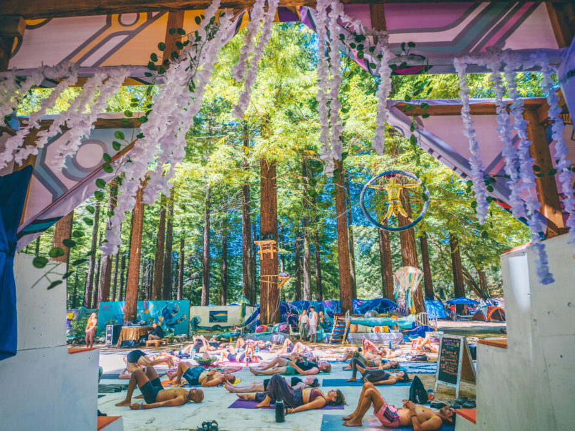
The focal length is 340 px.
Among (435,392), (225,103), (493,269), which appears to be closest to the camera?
(435,392)

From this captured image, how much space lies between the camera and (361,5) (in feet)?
8.79

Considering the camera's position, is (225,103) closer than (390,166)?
No

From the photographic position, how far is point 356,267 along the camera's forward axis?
3431 cm

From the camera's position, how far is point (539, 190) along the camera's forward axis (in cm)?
298

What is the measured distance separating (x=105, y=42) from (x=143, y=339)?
12.5 m

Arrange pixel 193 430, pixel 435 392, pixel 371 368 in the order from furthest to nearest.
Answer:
pixel 371 368
pixel 435 392
pixel 193 430

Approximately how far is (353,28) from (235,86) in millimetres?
10162

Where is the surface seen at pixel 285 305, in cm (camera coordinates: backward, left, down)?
(-1537, 7, 404)

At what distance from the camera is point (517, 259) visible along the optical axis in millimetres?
2951

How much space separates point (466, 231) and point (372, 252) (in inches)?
666

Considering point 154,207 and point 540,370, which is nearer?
point 540,370

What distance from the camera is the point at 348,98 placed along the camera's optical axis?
12847mm

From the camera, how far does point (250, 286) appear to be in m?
17.9

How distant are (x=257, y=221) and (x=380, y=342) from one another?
16.3 m

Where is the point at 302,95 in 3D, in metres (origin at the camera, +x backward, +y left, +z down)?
(-12.88, -0.56, -4.53)

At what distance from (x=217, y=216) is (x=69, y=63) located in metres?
20.1

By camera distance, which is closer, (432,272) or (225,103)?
(225,103)

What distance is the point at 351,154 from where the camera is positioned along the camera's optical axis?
44.0 feet

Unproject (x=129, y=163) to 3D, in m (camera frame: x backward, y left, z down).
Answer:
(-2.20, 1.01, -0.33)

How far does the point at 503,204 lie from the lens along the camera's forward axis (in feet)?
10.7

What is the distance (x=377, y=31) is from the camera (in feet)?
8.03

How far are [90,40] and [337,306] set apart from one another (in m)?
16.6
